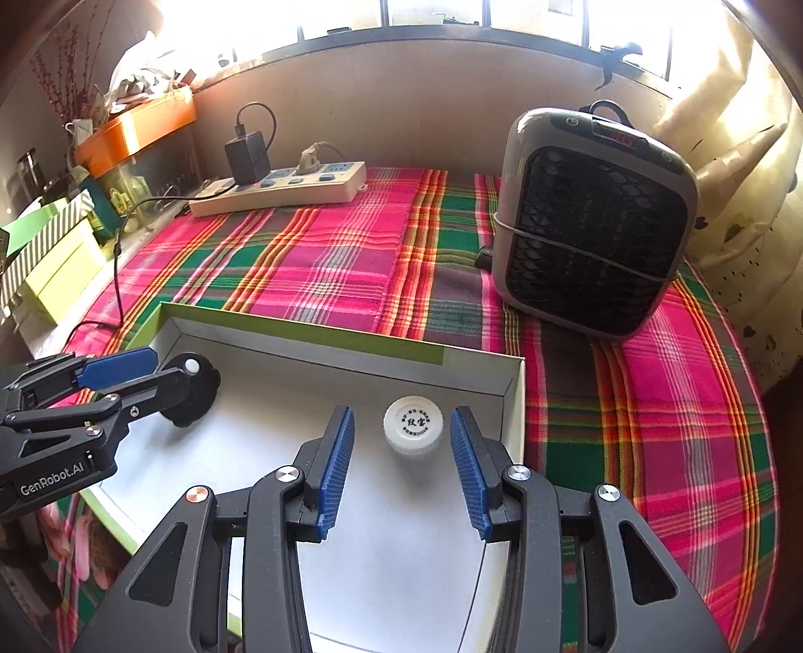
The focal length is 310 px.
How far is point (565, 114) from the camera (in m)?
0.108
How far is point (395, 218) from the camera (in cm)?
28.8
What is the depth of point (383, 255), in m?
0.248
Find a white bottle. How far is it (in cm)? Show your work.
Location: (413, 425)
Edges: (413, 395), (413, 457)
Apparent size = 457 - 395 = 62 px
Actual size ≈ 2.8 cm
Depth = focal length · actual size / apparent size = 310 · 2.8 / 62 = 14.0 cm
